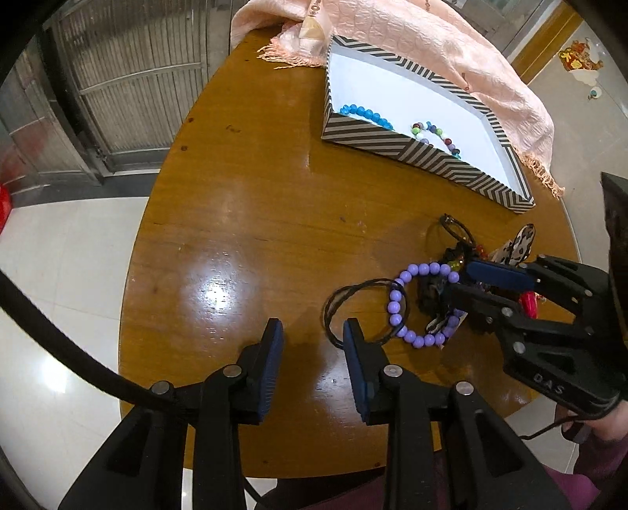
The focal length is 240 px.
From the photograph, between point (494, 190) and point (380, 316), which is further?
point (494, 190)

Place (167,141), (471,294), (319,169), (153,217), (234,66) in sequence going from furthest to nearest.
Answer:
(167,141), (234,66), (319,169), (153,217), (471,294)

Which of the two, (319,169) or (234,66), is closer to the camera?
(319,169)

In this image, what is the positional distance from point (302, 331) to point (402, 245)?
0.359 ft

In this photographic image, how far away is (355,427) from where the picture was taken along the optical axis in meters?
0.143

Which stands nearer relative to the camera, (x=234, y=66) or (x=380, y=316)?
(x=380, y=316)

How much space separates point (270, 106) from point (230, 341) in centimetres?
22.6

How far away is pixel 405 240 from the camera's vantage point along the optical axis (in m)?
0.197

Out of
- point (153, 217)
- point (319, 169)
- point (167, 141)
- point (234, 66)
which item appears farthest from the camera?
point (167, 141)

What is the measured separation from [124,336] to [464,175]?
0.351 meters

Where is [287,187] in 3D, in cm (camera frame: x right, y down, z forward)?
(-2.1, -6.1, 18.6)

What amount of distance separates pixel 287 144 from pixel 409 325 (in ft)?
0.615

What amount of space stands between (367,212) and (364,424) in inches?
6.61

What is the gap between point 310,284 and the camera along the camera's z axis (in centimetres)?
16.7

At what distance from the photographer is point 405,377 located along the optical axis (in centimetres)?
7.2

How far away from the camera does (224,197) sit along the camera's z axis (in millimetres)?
172

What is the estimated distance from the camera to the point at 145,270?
0.466ft

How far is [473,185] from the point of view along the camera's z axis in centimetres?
23.4

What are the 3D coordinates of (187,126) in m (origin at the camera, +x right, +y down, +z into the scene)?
(-0.125, -0.134, 0.184)

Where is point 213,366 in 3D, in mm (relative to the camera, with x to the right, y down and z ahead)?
(-65, 67, 136)

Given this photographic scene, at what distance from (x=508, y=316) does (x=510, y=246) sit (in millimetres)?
108

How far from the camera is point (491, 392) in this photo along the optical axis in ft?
0.572

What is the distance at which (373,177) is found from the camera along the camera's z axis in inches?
8.26
